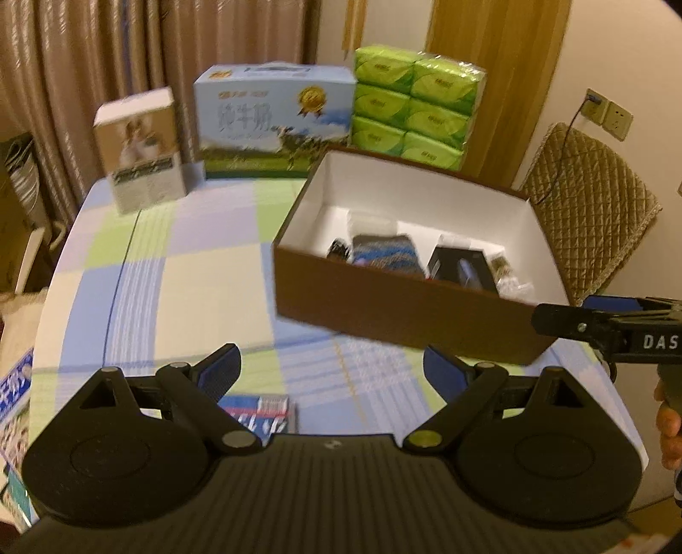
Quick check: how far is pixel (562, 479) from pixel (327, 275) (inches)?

About 10.6 inches.

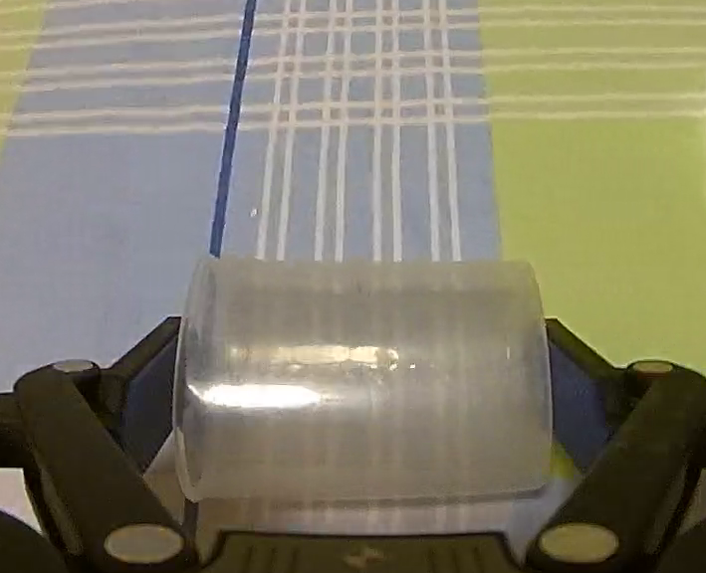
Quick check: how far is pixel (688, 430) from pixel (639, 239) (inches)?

About 4.0 inches.

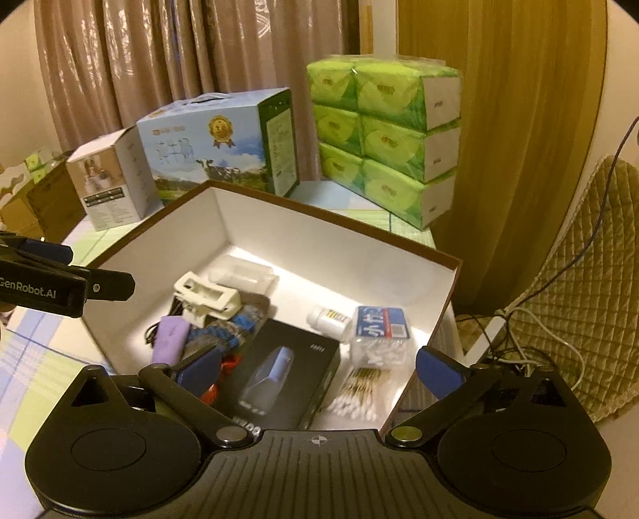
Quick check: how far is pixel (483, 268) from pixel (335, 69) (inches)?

About 24.3 inches.

